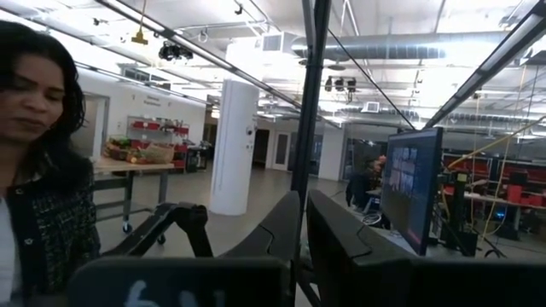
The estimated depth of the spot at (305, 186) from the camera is 2.5 ft.
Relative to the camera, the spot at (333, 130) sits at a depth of 18.0 ft.
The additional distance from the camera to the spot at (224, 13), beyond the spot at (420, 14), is 1.9 ft.
